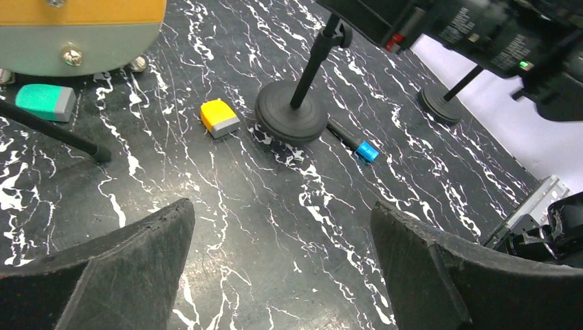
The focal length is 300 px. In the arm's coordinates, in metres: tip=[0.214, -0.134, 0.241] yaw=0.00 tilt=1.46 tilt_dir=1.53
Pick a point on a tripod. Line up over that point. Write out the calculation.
Tripod: at (86, 147)
Spot straight below the gripper: (214, 288)
Offset right in the picture ≈ -0.164 m
Offset up in the picture ≈ 0.131 m
Picture right, in the arm's axes = (cos(yaw), sin(yaw)) = (cos(0.00), sin(0.00)) = (1.000, 0.000)
Picture up, in the arm's axes = (-sin(yaw), cos(yaw)) = (0.000, 1.000)
Move = offset right × picture right + offset up × picture up = -0.164 × (1.000, 0.000) + 0.131 × (0.000, 1.000) = (-0.164, 0.131) m
Target = tip + move = (0.214, -0.134) + (-0.164, 0.131) = (0.050, -0.003) m
Length of the move = √((-0.164)² + 0.131²) = 0.210 m
Lined up already (within 0.02 m)? 0.210 ≥ 0.02, so no
